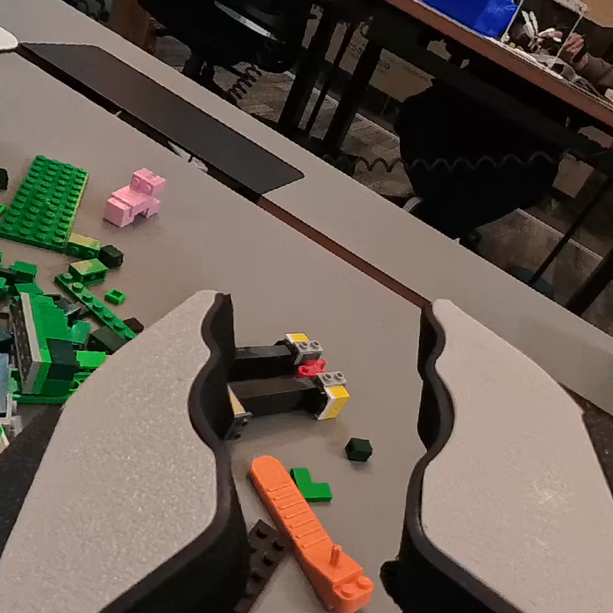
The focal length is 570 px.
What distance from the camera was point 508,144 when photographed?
1.640 m

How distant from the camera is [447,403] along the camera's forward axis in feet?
0.301

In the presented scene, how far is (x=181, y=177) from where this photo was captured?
442mm

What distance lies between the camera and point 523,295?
0.540 meters

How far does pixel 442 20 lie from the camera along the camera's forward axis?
150.0 centimetres

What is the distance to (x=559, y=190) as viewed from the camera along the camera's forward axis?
3508mm
